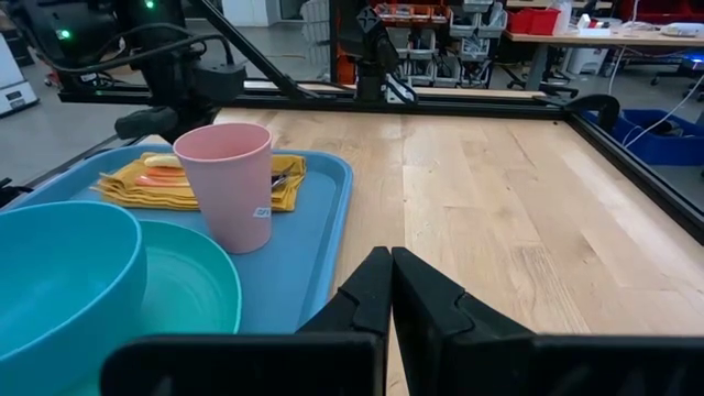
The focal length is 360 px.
How far does the spot at 279,19 lie from the point of view of this shot? Answer: 482.2 centimetres
I'd like the distance from the camera to the spot at 23,114. Answer: 313.1 centimetres
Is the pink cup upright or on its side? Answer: Upright
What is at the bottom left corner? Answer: It is a blue bowl.
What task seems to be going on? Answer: A robot seems to be handling tableware, perhaps setting or clearing a table.
depth of the cup near 226,182 Answer: 29.5 centimetres
